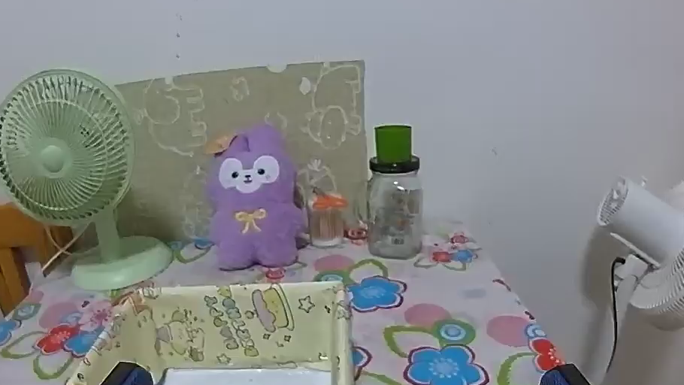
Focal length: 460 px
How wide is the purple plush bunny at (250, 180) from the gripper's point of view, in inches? Around 4.9 in across.
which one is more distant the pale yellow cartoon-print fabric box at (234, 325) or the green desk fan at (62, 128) the green desk fan
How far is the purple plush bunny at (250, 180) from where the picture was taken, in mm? Estimated at 655 mm.
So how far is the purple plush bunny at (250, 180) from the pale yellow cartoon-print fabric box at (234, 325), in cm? Roughly 30.4 cm in a straight line.
